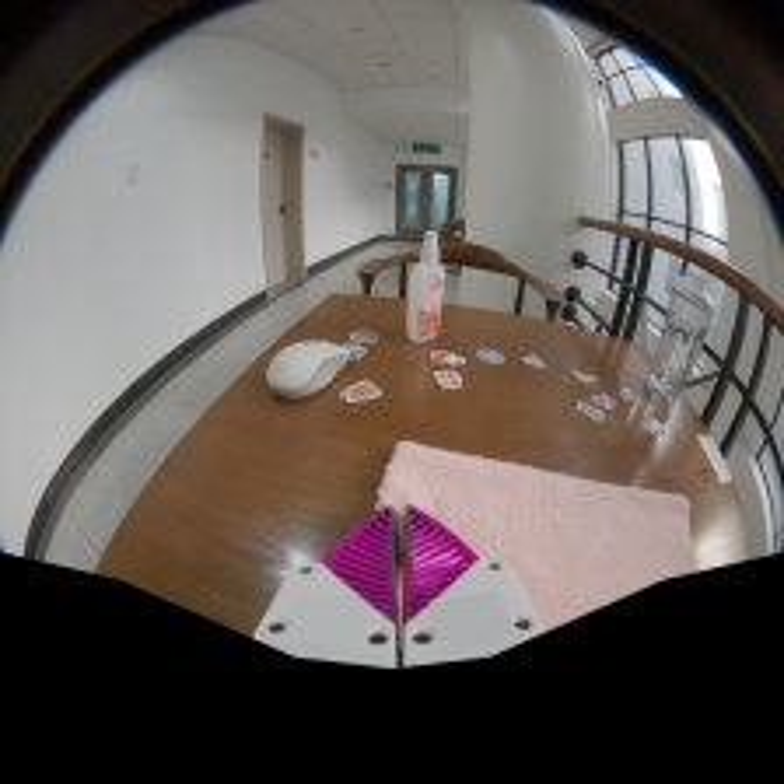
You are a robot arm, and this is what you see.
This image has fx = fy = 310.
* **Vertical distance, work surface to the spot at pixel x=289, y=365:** 3 cm
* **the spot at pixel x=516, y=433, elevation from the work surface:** 0 cm
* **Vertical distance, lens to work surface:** 19 cm
